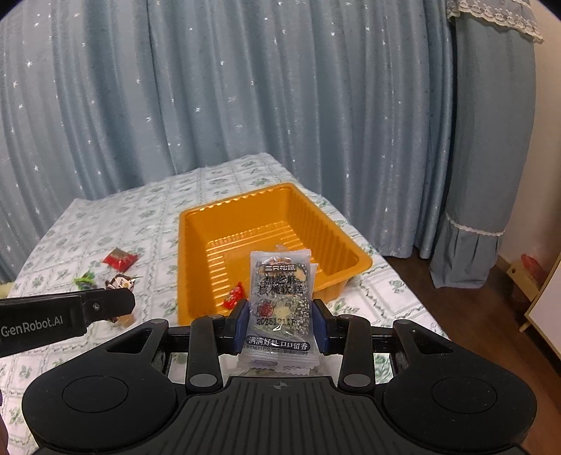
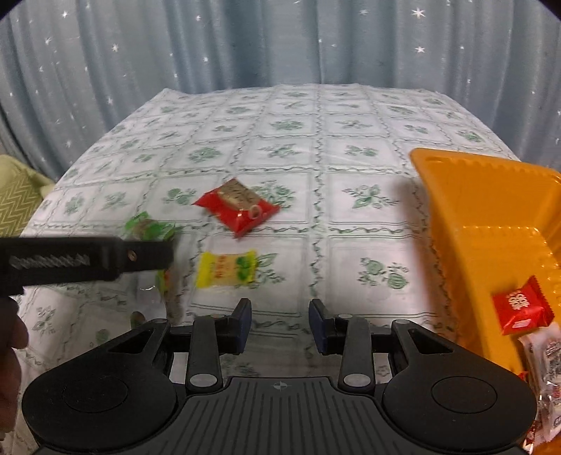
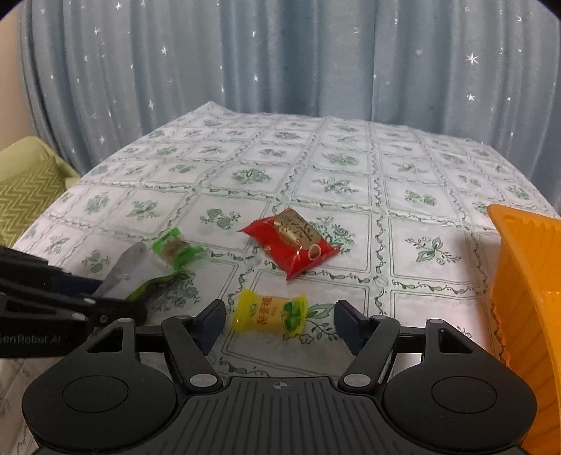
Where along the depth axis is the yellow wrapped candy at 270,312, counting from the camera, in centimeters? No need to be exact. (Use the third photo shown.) 16
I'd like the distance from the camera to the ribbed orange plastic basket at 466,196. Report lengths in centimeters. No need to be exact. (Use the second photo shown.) 19
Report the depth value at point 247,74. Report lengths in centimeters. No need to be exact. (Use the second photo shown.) 62
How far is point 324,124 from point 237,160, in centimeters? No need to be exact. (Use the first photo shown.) 38
